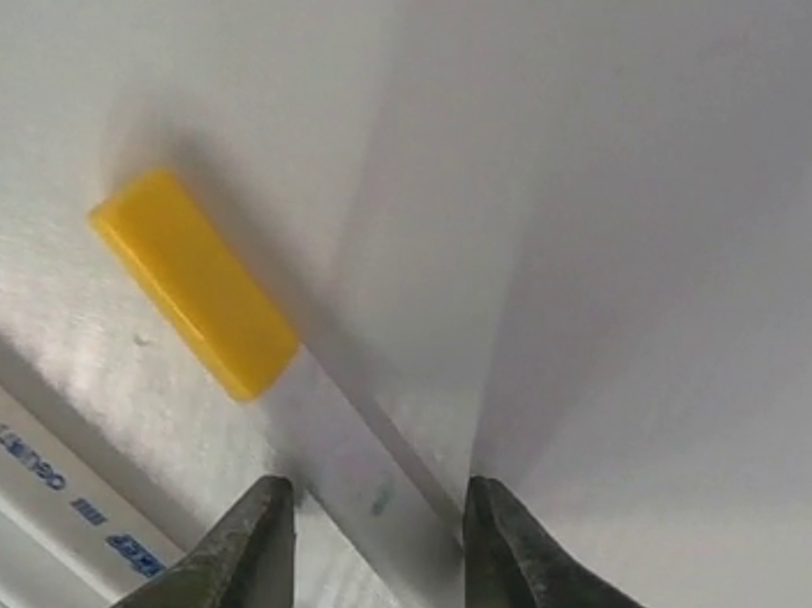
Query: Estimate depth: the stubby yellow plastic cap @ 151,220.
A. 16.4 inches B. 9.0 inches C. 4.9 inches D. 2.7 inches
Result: C
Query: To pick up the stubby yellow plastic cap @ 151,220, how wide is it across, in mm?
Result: 12 millimeters
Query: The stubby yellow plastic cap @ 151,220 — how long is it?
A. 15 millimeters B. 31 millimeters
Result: B
